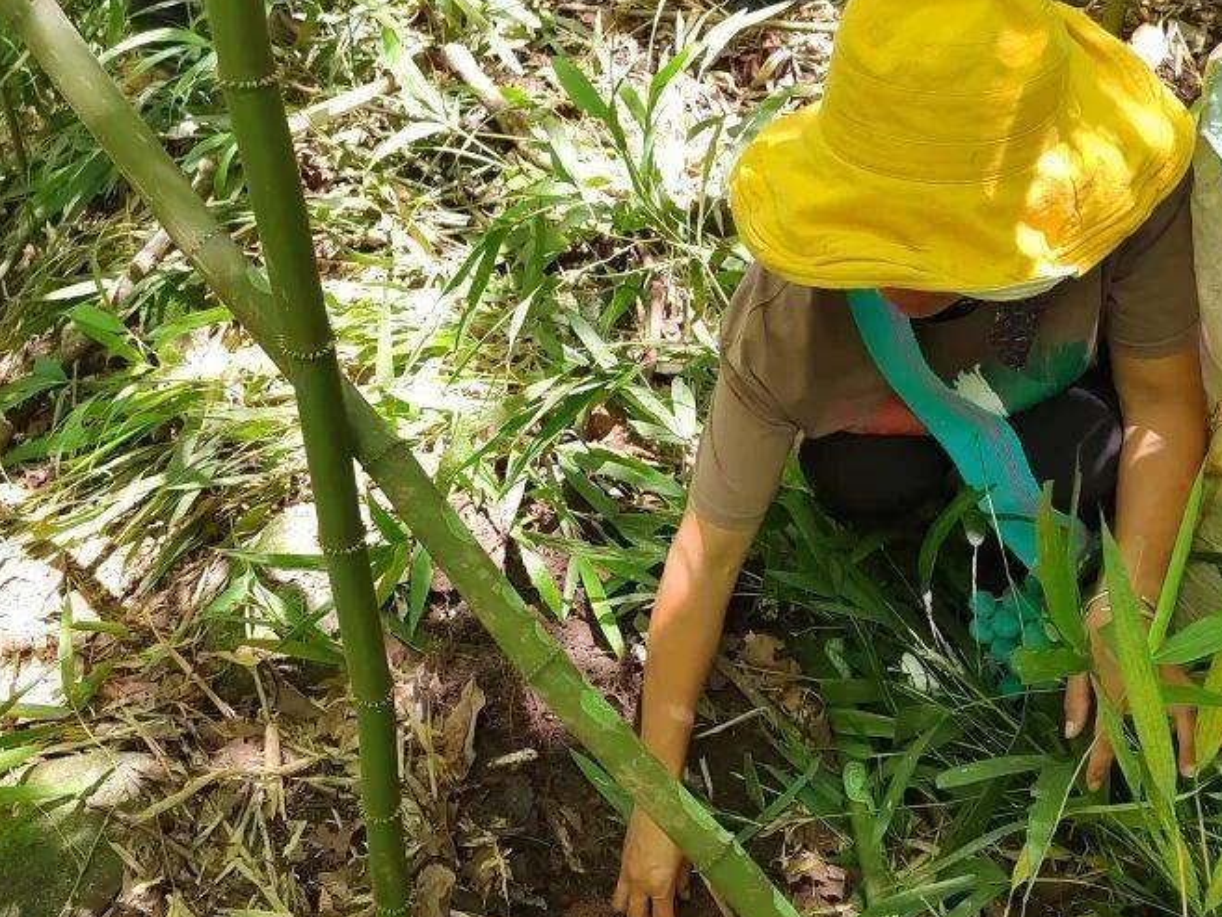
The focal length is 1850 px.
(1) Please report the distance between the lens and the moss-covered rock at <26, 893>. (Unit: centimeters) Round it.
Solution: 184 centimeters
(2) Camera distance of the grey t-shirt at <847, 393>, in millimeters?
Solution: 1737 millimeters
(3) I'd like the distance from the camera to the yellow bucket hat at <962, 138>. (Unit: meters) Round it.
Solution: 1.45 meters
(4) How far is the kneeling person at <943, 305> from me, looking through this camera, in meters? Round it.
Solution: 1.64 meters
